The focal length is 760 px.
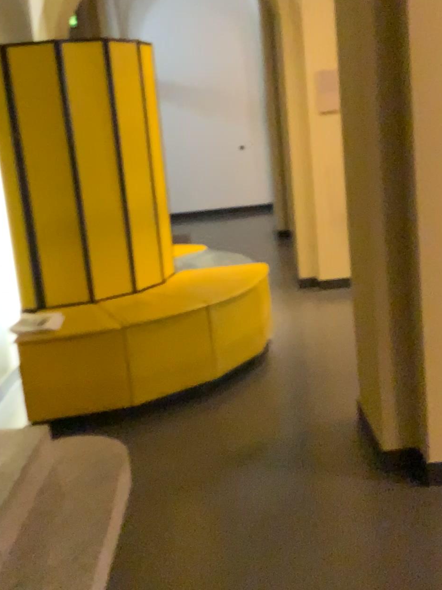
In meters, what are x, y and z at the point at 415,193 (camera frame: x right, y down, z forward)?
(0.69, -0.36, 2.75)

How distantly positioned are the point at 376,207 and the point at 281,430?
1.23 m

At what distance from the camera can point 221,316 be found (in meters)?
4.13

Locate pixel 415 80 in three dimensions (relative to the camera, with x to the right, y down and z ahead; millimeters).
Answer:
(669, -740, 2636)

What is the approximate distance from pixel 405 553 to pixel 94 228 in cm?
246

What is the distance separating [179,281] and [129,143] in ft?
2.78

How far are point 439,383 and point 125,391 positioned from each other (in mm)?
1592

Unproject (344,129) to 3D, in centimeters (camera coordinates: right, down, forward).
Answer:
(49, -65, 301)

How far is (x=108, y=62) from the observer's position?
166 inches

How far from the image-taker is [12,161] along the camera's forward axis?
4.00 meters

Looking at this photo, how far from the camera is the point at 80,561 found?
7.77ft

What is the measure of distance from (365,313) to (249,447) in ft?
2.74

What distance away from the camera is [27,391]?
11.9ft

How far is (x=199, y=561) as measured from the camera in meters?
2.58

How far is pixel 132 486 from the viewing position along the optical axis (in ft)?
10.3

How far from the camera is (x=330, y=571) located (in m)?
2.47

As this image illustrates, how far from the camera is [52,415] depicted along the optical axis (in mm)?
3695
